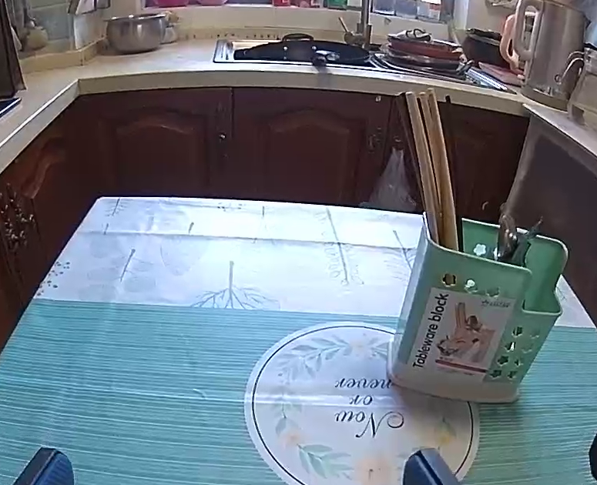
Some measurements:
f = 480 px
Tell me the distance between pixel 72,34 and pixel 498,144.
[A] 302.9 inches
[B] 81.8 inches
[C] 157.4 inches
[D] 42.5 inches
[D] 42.5 inches
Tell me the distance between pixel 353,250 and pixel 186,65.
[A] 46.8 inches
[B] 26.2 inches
[B] 26.2 inches
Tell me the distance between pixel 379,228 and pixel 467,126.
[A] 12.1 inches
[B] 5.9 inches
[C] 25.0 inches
[C] 25.0 inches
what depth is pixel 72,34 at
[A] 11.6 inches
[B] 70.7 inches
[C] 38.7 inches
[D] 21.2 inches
[C] 38.7 inches
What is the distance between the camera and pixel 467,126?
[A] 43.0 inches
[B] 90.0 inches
[A] 43.0 inches
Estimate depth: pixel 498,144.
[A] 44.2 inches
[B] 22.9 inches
[A] 44.2 inches
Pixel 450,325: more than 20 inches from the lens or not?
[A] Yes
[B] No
[B] No
